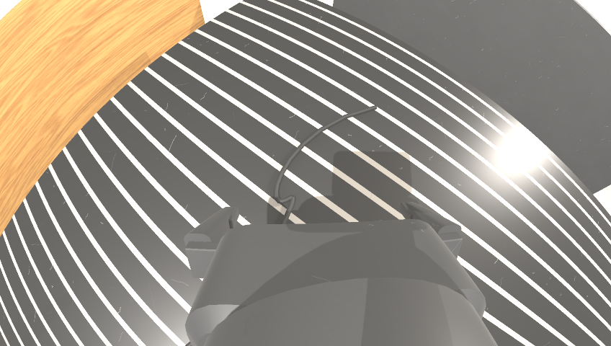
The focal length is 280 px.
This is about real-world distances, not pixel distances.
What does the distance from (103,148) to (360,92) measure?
0.938 feet

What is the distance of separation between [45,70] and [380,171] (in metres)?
0.578

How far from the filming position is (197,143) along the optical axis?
254 millimetres

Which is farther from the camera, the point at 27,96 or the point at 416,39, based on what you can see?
the point at 416,39

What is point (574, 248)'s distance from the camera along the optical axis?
22.3 cm

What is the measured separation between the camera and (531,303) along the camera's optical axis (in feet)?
0.654

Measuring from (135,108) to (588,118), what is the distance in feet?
2.503

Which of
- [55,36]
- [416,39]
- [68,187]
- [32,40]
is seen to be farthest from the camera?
[416,39]

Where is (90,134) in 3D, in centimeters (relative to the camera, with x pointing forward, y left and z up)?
(25.4, 24.7, 4.4)

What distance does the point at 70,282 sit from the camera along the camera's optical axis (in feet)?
0.619

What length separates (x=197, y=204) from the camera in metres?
0.230

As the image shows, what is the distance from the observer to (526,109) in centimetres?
46.1

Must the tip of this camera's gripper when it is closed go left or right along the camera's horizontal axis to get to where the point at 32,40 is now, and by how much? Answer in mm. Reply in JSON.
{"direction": "left", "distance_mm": 469}

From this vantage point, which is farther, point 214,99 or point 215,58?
point 215,58

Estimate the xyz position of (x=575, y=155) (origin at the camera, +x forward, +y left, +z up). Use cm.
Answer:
(42.3, -60.6, 4.0)

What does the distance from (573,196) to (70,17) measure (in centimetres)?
83.0

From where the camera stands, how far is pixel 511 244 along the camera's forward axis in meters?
0.226

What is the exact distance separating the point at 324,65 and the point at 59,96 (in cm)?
51.3

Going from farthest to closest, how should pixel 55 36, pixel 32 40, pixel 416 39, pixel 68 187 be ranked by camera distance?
pixel 416 39 > pixel 55 36 > pixel 32 40 > pixel 68 187

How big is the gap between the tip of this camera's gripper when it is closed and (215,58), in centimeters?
24.3

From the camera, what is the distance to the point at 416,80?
0.303m

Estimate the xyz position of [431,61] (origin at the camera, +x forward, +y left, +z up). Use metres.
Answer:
(0.320, -0.163, 0.145)

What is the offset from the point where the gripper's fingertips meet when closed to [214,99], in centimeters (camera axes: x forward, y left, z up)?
(12.2, 10.4, 9.8)

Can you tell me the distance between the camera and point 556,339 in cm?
17.9

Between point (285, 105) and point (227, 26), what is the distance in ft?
0.530
